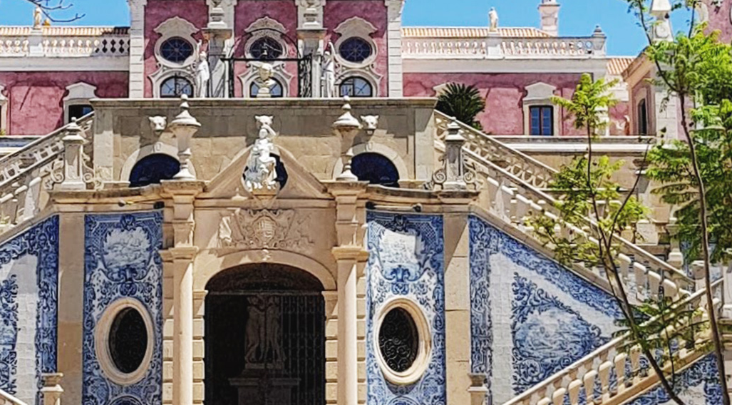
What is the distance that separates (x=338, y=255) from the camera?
2059 cm

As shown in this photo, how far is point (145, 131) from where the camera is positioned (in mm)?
21905

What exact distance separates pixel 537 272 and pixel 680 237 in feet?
11.7

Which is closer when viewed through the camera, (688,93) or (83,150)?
(688,93)

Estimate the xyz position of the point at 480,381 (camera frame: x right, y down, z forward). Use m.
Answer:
(1.37, 2.16, 19.51)

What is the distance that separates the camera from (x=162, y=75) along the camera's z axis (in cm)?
4538

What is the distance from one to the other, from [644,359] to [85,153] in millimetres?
7952

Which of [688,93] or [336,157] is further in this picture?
[336,157]

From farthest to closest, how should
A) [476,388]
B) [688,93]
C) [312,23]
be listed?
1. [312,23]
2. [476,388]
3. [688,93]

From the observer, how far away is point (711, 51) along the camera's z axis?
566 inches

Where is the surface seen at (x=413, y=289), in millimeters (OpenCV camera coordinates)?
(612, 1147, 21213)

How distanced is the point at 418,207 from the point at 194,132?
3209 mm

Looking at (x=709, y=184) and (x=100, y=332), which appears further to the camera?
(x=100, y=332)

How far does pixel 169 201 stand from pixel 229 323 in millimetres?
3434

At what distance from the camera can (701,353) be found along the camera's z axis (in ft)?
64.0

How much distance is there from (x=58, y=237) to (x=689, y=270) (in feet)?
27.0

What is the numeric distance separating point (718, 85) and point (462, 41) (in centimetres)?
3324

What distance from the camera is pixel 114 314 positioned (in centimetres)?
2089

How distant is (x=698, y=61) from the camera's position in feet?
47.3

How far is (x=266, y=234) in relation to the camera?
2079 centimetres

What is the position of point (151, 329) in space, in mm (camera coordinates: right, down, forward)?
(-2782, 1644, 20666)

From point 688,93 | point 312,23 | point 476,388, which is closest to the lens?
point 688,93

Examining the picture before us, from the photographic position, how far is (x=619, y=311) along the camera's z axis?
21.2 meters
